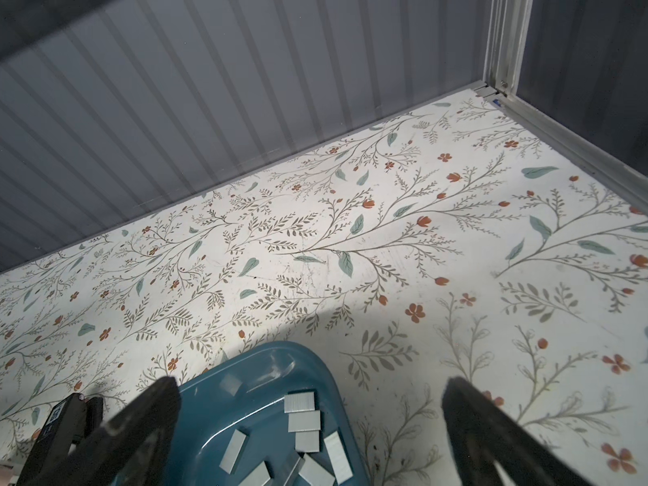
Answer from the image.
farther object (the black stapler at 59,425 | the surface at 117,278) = the surface at 117,278
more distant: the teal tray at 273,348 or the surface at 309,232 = the surface at 309,232
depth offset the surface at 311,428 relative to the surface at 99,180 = -29.3 cm
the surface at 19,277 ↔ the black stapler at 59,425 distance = 48.2 cm
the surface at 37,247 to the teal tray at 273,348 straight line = 73.7 cm
